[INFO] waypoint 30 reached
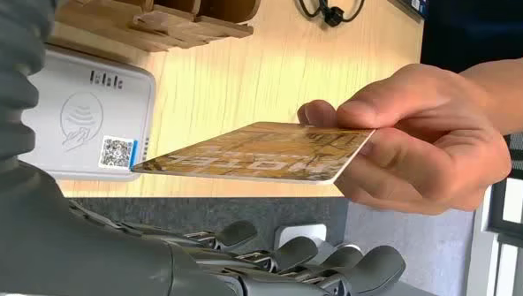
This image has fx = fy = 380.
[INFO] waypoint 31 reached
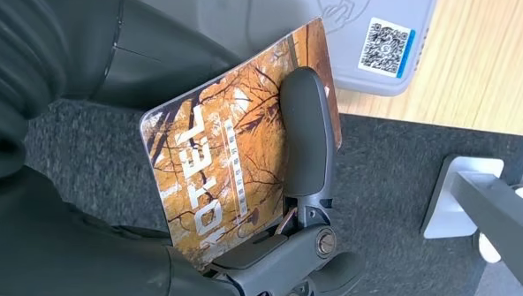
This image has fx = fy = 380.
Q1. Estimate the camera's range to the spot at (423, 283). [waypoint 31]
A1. Estimated at 152.3 cm.

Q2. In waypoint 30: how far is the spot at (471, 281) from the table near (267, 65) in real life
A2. Around 331.8 cm.

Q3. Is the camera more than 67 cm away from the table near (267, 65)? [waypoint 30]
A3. no

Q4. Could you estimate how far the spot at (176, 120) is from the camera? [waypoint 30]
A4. 34.2 cm or so.

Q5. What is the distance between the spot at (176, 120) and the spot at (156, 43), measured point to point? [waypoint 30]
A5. They're about 8.1 cm apart.

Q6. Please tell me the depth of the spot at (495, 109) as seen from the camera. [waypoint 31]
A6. The spot at (495, 109) sits about 24.2 cm away.

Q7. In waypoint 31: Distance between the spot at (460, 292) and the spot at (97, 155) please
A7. I'd say 159.3 cm.

